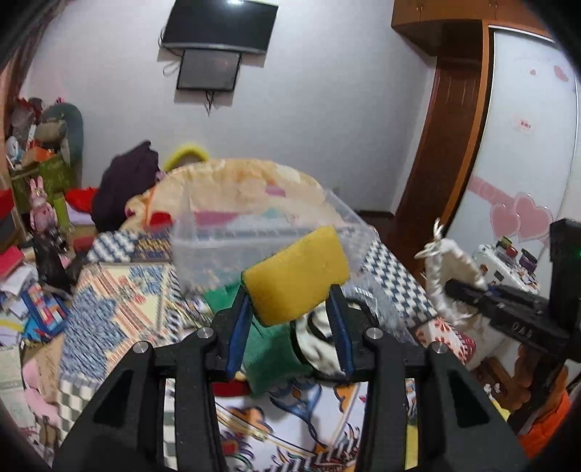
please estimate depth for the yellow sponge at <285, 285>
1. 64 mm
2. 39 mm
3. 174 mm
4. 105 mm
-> 4
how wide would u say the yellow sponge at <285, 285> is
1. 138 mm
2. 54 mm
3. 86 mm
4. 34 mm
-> 4
